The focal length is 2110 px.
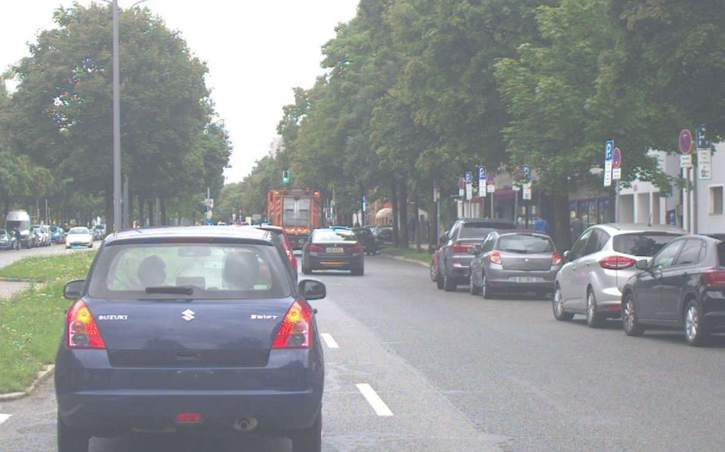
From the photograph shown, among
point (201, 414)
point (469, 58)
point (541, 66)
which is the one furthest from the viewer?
point (469, 58)

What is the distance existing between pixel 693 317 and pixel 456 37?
2595 cm

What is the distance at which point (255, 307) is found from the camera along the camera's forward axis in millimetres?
12581

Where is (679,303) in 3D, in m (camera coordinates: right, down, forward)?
(4.21, 1.03, 28.27)

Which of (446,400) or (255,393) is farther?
(446,400)

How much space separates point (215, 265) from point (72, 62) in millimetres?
59360

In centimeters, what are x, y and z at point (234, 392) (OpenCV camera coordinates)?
(-76, 98, 1248)

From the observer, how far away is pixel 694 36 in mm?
33306

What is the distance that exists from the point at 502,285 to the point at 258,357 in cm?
3256

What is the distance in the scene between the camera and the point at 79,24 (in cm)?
7040

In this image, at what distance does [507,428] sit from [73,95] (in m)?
55.4

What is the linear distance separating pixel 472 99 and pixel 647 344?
2637cm

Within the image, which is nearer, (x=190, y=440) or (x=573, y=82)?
(x=190, y=440)

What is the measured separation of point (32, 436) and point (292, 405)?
316 centimetres

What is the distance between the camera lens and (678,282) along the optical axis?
28.4 metres

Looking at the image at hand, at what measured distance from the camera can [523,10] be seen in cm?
5168

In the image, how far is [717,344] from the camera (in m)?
27.0

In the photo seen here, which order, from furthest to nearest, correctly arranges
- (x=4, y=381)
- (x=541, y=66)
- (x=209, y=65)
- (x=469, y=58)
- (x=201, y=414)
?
(x=209, y=65) → (x=469, y=58) → (x=541, y=66) → (x=4, y=381) → (x=201, y=414)

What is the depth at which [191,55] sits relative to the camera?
7064 centimetres

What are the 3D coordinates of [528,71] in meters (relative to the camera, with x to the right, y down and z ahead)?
(3.76, -3.49, 48.07)

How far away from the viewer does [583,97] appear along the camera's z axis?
46424mm

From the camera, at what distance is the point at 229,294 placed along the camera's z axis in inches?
583

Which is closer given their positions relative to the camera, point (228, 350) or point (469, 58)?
point (228, 350)
